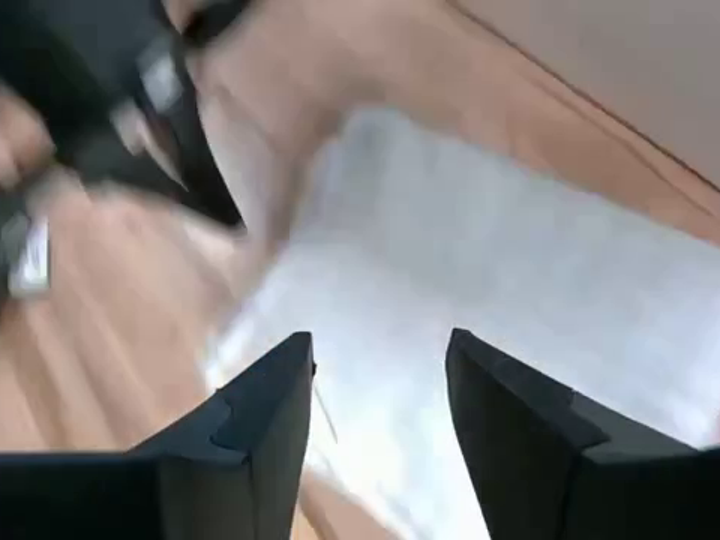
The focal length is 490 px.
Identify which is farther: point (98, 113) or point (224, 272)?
point (224, 272)

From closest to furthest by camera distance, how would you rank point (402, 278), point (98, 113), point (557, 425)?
point (557, 425)
point (98, 113)
point (402, 278)

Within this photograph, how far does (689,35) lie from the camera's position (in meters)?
0.275

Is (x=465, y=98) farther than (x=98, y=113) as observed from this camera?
Yes

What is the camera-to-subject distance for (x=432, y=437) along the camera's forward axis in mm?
272

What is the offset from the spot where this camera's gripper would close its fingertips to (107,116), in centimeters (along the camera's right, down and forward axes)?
(-11.8, -8.7, 10.1)

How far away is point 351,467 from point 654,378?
0.549 ft

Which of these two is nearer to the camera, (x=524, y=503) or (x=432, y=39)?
(x=524, y=503)

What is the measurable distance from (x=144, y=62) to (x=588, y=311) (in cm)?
25.0

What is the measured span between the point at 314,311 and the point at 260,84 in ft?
0.549

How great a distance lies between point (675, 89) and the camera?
0.892 ft

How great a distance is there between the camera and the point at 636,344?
25.6 centimetres

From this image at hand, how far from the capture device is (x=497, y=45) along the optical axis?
303 millimetres

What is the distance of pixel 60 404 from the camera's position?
339mm

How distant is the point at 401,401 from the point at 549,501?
21.8 cm

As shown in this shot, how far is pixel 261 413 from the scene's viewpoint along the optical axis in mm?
66

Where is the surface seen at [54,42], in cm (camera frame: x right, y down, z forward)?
(-12.5, -9.3, 19.1)

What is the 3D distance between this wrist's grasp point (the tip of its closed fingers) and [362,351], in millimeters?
184

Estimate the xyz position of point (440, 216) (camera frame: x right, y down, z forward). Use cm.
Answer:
(4.8, -3.2, 29.4)

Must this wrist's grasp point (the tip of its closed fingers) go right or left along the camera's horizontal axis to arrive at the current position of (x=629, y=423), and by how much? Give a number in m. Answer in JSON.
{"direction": "right", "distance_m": 0.031}

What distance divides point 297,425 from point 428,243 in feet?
0.720

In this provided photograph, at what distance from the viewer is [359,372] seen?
28.9 cm

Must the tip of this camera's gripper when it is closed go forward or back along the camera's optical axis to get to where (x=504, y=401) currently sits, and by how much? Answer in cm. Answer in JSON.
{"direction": "back", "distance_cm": 3.3}

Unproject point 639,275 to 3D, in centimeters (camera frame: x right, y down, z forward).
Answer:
(14.7, 0.3, 26.1)

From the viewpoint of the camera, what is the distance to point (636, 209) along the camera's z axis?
0.267m

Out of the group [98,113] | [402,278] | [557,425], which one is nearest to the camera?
[557,425]
